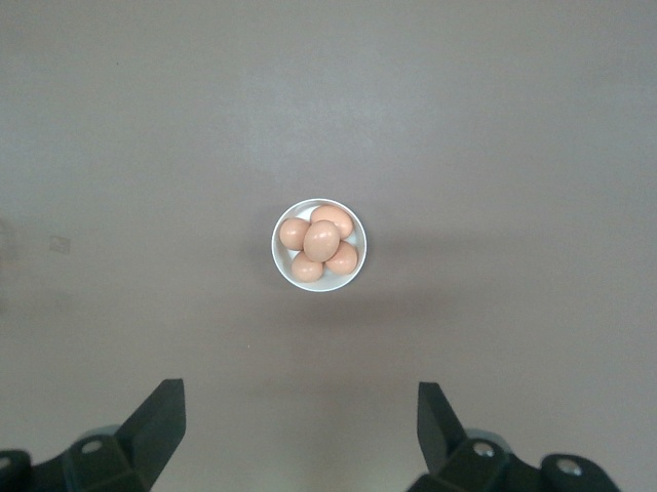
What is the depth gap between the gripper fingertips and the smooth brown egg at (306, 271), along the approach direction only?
13.2 inches forward.
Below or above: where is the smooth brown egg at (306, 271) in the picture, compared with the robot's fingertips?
The smooth brown egg at (306, 271) appears above the robot's fingertips in the picture.
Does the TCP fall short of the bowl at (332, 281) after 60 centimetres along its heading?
No.
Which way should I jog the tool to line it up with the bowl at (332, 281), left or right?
Right, as far as I can tell.
